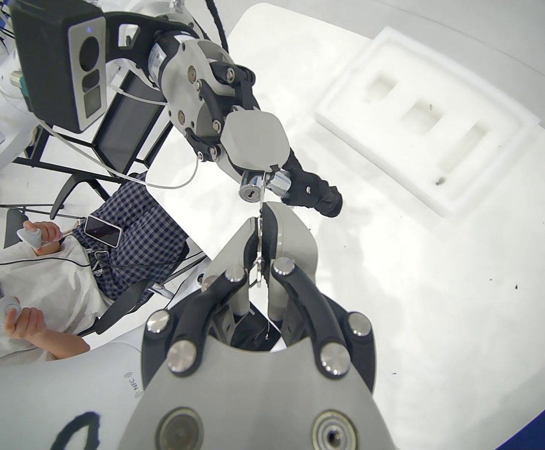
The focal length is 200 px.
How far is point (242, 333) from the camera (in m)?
0.812
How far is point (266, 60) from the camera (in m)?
0.478
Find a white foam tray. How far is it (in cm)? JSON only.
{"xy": [426, 127], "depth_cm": 32.7}
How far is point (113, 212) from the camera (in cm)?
72.7
